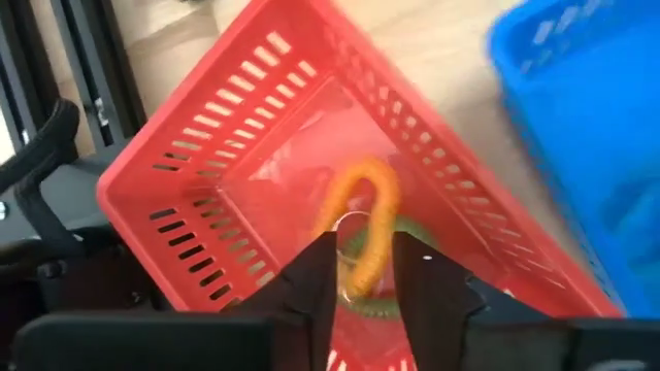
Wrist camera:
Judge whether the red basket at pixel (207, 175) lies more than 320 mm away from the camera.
Nope.

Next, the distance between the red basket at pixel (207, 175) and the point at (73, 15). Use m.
Looks like 0.115 m.

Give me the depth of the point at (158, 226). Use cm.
The point at (158, 226) sits about 13.9 cm away.

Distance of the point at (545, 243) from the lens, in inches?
It's 3.7 in away.

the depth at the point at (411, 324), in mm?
Looks like 87 mm.

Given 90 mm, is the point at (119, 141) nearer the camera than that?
Nope.

